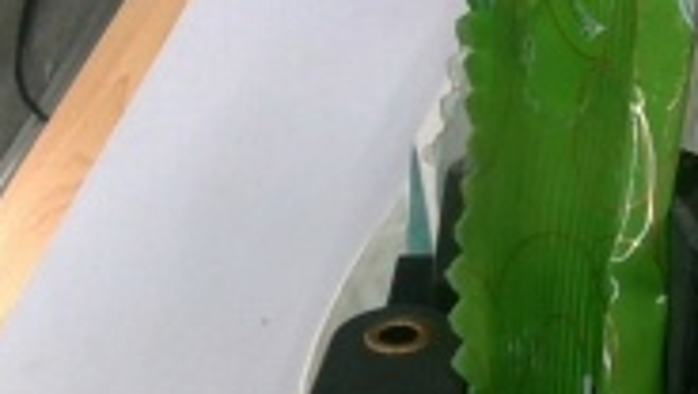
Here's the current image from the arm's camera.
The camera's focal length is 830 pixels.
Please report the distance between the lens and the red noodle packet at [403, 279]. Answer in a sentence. I'd need a view that shows the red noodle packet, and this one doesn't.
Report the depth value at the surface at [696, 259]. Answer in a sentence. Along the camera's viewing axis, the surface at [696, 259] is 7.6cm out.
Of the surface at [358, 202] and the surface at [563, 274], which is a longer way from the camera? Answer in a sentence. From the camera's viewpoint, the farther of the surface at [358, 202] and the surface at [563, 274] is the surface at [358, 202].
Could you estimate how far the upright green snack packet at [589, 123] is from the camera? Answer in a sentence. From where the picture was taken, the upright green snack packet at [589, 123] is about 8.2cm away.
